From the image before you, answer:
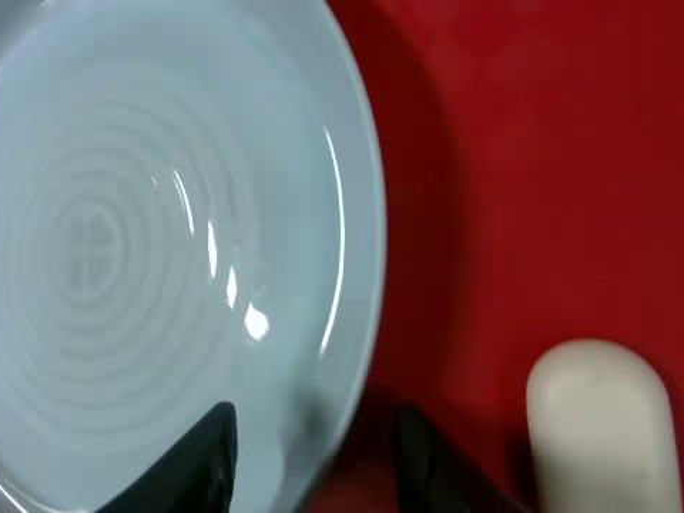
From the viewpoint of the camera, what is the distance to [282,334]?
11.0cm

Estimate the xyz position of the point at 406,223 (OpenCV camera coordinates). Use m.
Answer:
(0.014, -0.007, 0.104)

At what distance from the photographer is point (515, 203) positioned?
0.097 m

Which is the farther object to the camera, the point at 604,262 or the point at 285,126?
the point at 285,126

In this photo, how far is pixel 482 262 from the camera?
98mm

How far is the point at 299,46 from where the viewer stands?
102 millimetres

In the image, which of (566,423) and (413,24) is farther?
(413,24)

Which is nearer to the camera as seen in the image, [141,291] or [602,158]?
[602,158]

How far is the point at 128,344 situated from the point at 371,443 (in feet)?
0.237

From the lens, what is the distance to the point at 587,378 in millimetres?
84

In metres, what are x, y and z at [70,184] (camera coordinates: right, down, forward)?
(-0.085, -0.022, 0.139)

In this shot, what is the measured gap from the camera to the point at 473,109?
10.1cm

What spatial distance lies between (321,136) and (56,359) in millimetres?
106

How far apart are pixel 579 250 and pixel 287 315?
6.4 centimetres

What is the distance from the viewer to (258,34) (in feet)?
0.365

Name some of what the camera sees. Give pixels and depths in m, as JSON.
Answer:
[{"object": "plate", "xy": [138, 242], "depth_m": 0.128}, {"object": "tray", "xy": [606, 419], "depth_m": 0.082}]

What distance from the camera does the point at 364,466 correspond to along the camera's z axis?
103 millimetres

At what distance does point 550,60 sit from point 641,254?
0.043 meters
